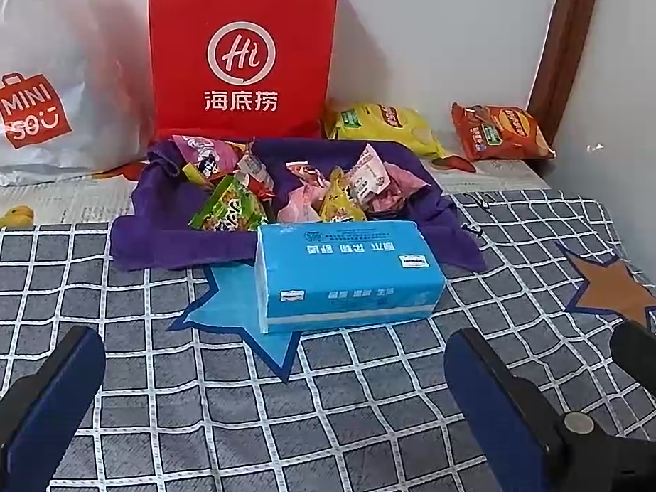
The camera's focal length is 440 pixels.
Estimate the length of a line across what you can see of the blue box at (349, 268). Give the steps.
Actual size: about 9.3 cm
Endpoints: (348, 222), (351, 326)
Apparent size = sqrt((351 - 348)^2 + (326 - 222)^2) = 104 px
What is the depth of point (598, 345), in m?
0.34
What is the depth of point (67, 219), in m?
0.47
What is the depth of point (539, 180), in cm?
63.3
